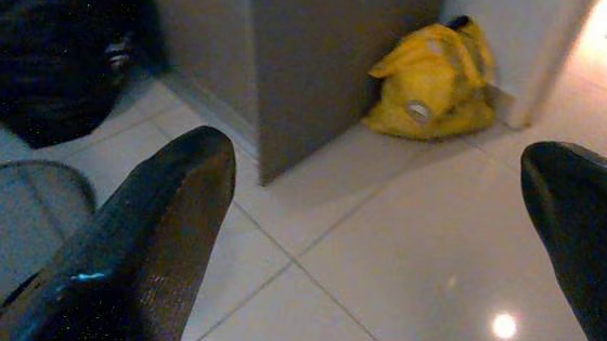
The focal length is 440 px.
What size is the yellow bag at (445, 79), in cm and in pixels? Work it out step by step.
Real span ~ 26.2 cm
Edges: (382, 87), (493, 74)
Span in pixels = sqrt((493 - 382)**2 + (87 - 74)**2) = 112 px
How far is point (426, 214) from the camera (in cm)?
91.0
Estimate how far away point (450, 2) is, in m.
1.092
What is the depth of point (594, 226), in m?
0.075
